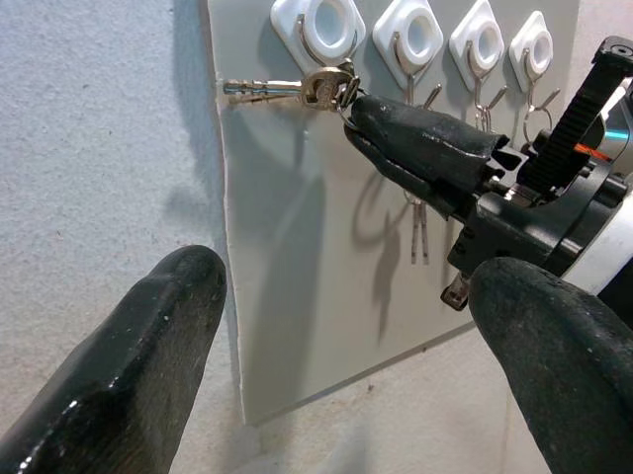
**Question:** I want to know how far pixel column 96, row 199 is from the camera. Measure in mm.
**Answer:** 163

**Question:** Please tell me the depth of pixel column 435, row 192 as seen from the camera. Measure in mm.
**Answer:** 165

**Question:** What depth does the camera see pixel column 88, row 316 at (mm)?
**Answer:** 171

